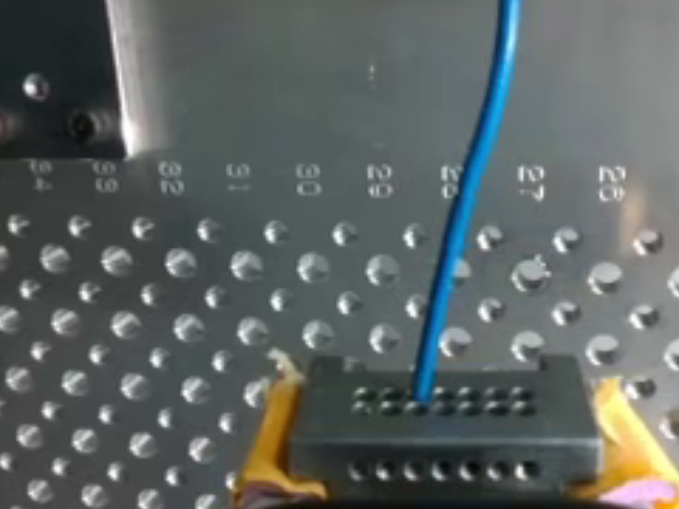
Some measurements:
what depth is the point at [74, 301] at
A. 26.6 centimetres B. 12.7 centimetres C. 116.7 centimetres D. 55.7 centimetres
A. 26.6 centimetres
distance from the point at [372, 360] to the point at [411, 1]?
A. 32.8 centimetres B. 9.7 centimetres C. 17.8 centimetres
B. 9.7 centimetres
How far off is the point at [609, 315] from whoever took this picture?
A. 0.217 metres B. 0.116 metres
A. 0.217 metres
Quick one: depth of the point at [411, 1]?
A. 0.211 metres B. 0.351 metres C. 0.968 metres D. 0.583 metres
A. 0.211 metres
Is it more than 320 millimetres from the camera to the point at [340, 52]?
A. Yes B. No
B. No
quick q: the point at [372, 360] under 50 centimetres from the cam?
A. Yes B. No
A. Yes
